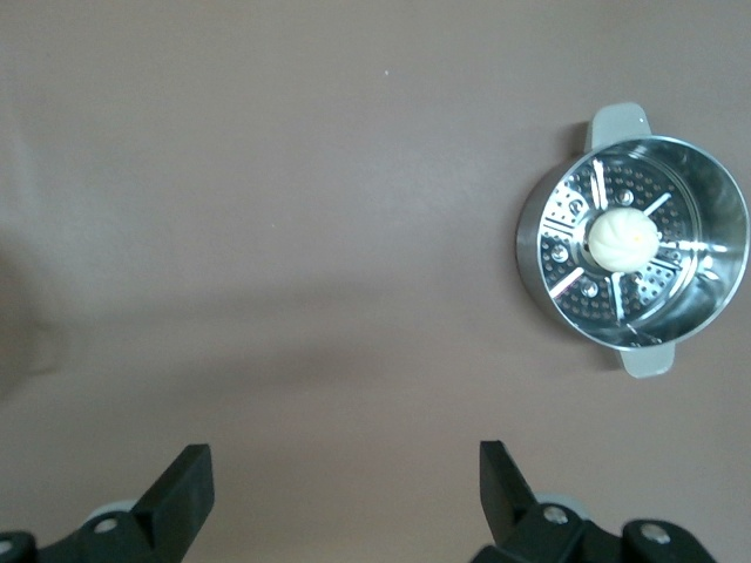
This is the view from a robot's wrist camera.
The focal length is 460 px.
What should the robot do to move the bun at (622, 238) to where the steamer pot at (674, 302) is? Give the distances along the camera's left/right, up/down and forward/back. Right: 87 mm, down: 76 mm, forward: 40 mm
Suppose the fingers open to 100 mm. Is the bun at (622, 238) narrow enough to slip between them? Yes
